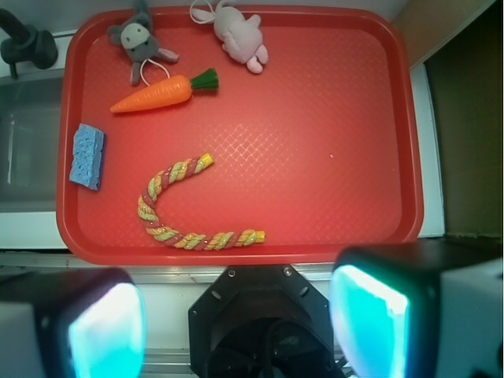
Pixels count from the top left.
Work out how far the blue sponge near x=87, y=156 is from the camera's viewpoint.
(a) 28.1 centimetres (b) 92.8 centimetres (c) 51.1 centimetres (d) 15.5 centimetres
a
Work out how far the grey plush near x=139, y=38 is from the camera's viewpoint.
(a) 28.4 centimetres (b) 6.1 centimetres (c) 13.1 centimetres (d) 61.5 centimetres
a
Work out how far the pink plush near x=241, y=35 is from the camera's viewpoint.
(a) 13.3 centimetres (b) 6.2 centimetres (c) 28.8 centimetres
c
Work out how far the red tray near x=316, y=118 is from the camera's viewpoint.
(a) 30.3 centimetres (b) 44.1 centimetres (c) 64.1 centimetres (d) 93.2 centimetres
a
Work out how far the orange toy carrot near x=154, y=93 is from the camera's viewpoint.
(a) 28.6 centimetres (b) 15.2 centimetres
a
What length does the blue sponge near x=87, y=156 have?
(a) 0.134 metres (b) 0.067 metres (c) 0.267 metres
b
